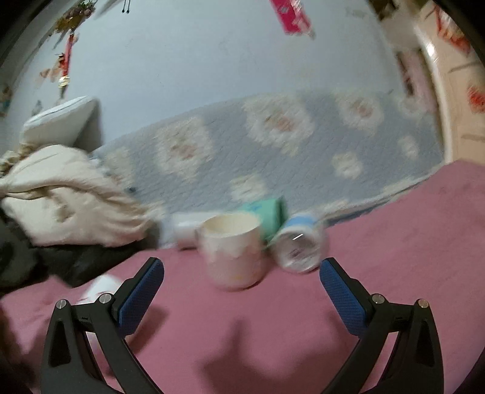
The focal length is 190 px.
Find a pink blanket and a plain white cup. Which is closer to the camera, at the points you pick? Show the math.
Pink blanket: at (278, 335), depth ~ 16.5 cm
Plain white cup: at (229, 238), depth ~ 21.7 cm
Depths: 16.5 < 21.7
Answer: pink blanket
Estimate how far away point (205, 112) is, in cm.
50.3
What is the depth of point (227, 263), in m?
0.225
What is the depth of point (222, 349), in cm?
15.3
